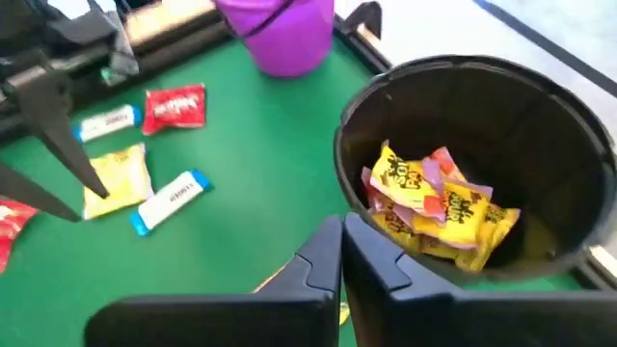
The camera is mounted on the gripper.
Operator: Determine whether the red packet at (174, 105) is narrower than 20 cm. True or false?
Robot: True.
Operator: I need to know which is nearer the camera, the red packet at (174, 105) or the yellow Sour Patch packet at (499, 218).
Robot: yellow Sour Patch packet
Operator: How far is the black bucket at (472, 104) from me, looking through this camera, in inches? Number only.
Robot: 11.0
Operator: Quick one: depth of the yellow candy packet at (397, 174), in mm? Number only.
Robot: 282
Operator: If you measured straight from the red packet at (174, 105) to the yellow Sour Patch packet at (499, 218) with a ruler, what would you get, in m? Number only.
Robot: 0.410
